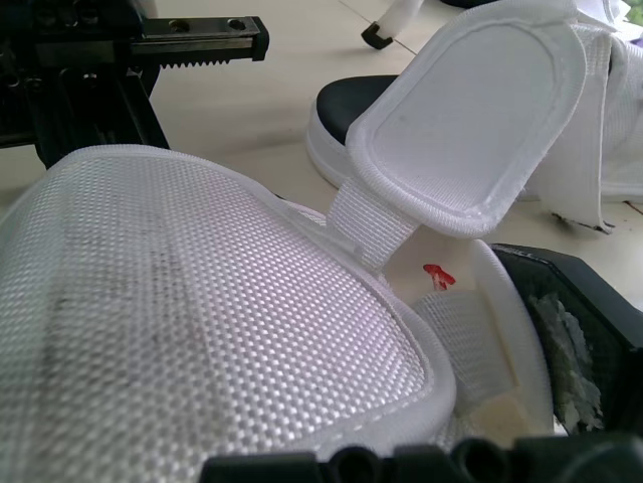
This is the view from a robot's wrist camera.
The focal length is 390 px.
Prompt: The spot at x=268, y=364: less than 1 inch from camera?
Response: No.

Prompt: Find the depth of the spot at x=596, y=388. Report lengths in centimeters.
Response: That's 6.7 centimeters.

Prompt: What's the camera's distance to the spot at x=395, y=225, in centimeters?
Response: 10.0 centimeters or so.

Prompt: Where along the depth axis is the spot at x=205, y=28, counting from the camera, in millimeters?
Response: 137 millimeters from the camera.

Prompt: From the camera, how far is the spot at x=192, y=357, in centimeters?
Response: Close to 7.3 centimeters.

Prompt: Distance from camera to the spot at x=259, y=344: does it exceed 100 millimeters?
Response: No.

